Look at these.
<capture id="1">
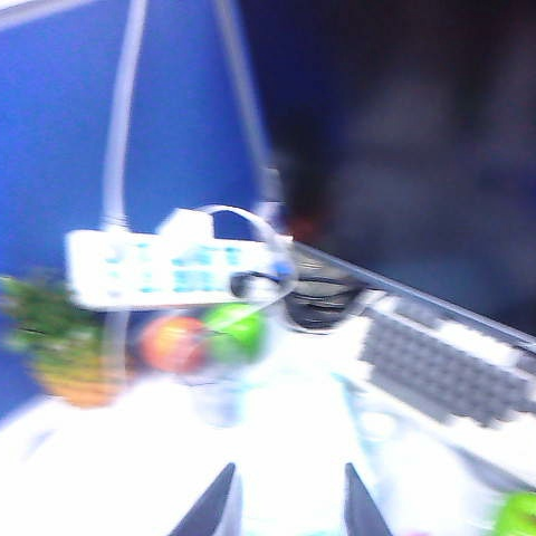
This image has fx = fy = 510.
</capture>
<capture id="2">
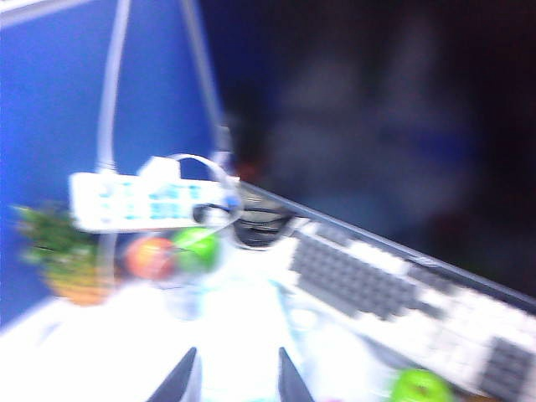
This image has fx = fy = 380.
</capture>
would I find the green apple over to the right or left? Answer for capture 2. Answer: right
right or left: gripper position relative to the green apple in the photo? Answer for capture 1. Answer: left
